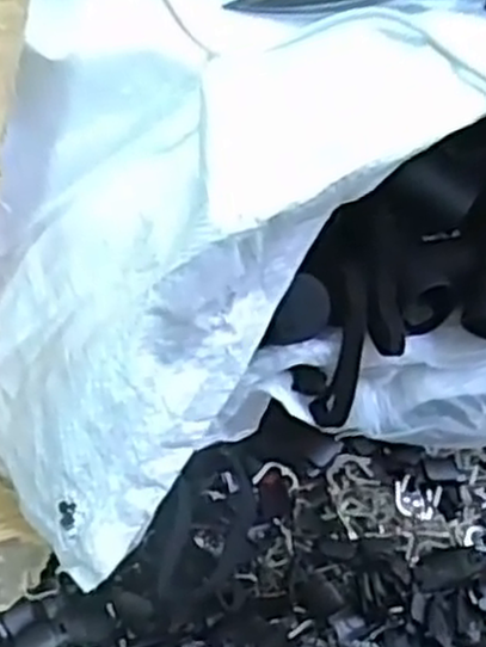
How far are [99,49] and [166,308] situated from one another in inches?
4.95

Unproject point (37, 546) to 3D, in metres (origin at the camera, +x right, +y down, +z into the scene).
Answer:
(-0.083, 0.090, 0.362)

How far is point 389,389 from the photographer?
17.20 inches

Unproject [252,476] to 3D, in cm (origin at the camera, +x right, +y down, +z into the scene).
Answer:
(0.5, 7.2, 41.8)

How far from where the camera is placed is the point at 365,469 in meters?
0.417

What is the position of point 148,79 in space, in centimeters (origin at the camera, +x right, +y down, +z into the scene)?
(-3.8, -9.9, 40.1)

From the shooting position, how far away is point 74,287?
1.175ft

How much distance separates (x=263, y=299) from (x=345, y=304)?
2.63 inches

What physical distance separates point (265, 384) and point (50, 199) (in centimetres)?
12.0

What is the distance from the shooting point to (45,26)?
0.381m

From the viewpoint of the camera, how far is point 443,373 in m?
0.439

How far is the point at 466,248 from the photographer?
471 mm

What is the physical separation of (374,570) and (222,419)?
0.098 metres

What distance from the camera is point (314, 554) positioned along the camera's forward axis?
1.241 ft

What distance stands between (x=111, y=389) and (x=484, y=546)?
0.182 meters

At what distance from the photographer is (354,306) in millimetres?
421

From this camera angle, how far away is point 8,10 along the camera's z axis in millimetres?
275

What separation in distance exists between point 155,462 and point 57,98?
0.155 m
